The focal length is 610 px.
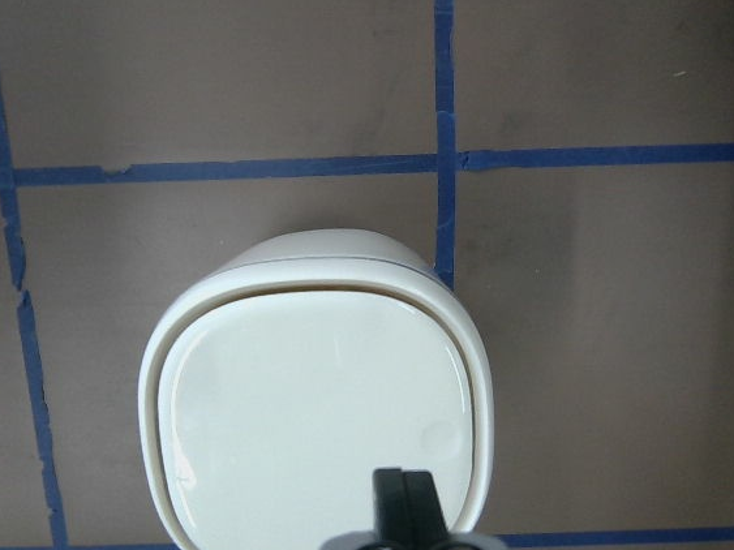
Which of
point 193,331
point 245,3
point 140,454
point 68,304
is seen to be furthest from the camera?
point 140,454

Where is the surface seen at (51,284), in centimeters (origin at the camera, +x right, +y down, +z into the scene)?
(-18.1, 0.6, 34.5)

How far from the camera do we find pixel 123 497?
376 mm

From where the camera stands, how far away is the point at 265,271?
8.38 inches

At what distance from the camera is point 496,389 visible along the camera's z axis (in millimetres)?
362

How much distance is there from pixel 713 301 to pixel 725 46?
0.14m

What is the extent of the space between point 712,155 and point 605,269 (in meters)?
0.08

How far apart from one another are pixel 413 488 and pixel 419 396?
2.91 inches

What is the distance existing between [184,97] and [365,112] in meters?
0.10

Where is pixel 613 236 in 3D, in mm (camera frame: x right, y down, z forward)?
(138, -21, 343)

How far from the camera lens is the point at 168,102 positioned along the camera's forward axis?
324mm

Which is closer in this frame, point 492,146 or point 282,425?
point 282,425

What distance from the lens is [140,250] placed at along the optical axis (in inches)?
13.44

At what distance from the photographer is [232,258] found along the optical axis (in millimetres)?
343

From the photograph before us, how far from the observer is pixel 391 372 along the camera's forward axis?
0.709 ft

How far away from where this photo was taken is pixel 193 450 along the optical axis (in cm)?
22.1

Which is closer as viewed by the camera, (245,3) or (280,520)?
(280,520)

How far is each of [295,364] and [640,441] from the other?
25.6 centimetres

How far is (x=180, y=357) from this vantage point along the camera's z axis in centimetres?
21.5

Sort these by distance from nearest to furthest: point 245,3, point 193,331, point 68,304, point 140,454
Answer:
point 193,331
point 245,3
point 68,304
point 140,454

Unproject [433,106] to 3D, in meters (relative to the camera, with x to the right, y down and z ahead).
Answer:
(0.035, -0.090, 0.327)

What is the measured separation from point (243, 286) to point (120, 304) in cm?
16.8

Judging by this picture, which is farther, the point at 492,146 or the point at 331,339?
the point at 492,146
